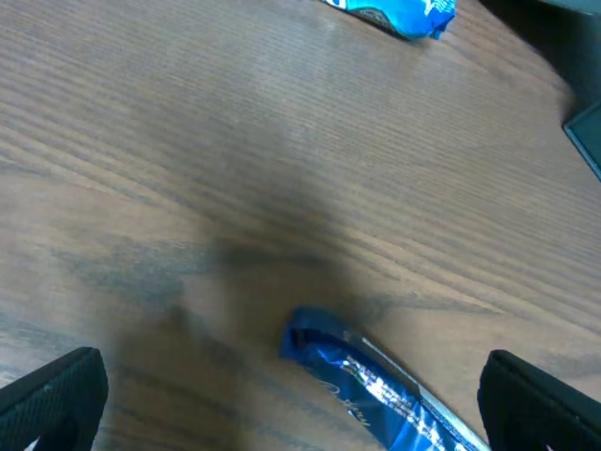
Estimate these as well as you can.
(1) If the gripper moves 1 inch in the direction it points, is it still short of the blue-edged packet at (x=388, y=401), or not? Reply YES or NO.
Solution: YES
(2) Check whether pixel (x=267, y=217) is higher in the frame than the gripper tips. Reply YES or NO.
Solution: YES.
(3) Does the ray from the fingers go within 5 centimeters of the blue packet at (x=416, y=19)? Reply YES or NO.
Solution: NO
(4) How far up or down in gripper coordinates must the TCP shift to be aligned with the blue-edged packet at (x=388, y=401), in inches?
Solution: Shift 2.8 inches down.
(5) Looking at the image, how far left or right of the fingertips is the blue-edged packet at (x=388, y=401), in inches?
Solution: 1.7 inches to the right, approximately.
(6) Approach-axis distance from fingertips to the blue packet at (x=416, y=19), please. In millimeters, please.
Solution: 236 millimeters or so.
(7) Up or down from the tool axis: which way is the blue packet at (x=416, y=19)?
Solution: You'd move up.
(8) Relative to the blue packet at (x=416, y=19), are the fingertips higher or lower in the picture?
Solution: In the picture, the fingertips appear lower than the blue packet at (x=416, y=19).
